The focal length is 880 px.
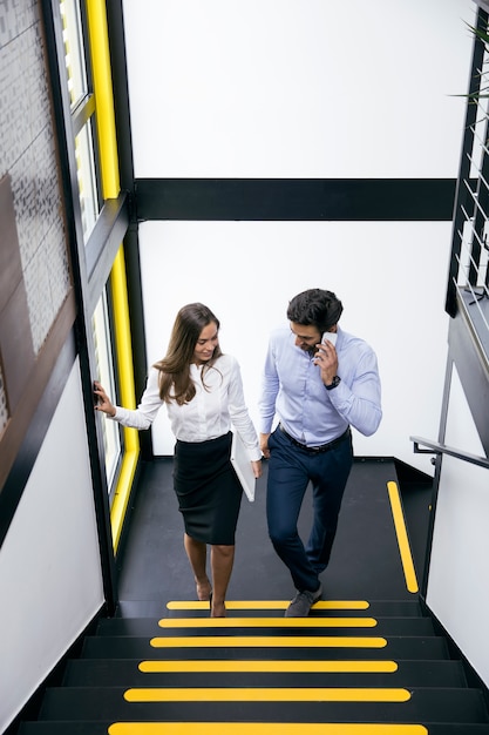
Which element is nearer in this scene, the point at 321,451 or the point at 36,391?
the point at 36,391

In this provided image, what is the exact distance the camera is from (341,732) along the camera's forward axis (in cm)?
301

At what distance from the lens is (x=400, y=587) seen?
16.4ft

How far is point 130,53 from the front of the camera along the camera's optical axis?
506cm

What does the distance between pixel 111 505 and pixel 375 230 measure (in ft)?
7.70

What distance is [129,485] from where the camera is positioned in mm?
5668

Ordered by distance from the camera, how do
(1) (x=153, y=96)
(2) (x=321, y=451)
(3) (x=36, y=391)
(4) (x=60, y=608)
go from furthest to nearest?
(1) (x=153, y=96) → (2) (x=321, y=451) → (4) (x=60, y=608) → (3) (x=36, y=391)

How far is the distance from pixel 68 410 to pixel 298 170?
2.52 metres

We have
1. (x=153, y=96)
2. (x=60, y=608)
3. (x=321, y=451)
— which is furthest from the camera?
(x=153, y=96)

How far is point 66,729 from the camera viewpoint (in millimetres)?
2975

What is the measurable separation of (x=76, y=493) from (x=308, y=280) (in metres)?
2.51

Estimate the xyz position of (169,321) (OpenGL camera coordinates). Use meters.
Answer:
(-0.49, 0.30, -5.75)

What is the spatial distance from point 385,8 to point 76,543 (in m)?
3.36

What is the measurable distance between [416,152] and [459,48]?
615 mm

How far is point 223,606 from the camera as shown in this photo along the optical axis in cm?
449

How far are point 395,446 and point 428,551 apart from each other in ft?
5.53

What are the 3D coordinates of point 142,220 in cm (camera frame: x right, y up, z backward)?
(-63, 91, -544)

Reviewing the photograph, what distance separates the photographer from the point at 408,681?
354 centimetres

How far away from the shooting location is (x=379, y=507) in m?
5.70

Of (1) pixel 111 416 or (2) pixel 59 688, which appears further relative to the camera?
(1) pixel 111 416

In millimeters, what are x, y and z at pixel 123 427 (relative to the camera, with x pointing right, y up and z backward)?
(-805, -403, -5867)

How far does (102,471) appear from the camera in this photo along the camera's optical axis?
4020mm

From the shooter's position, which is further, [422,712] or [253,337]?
[253,337]
